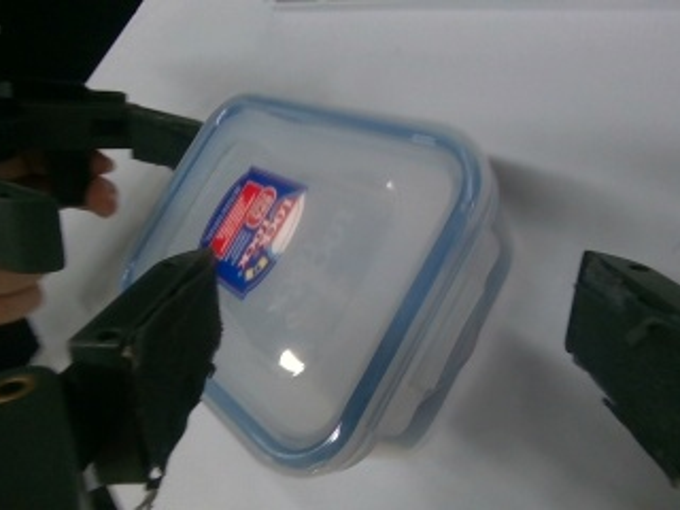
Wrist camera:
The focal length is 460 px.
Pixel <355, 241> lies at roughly 4.6 inches from the camera.
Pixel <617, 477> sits 4.4 inches from the camera.
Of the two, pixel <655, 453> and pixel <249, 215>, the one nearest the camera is pixel <655, 453>.
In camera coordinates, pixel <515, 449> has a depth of 4.9 inches.
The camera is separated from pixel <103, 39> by 19.3 inches.
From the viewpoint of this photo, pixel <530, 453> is 4.8 inches away.
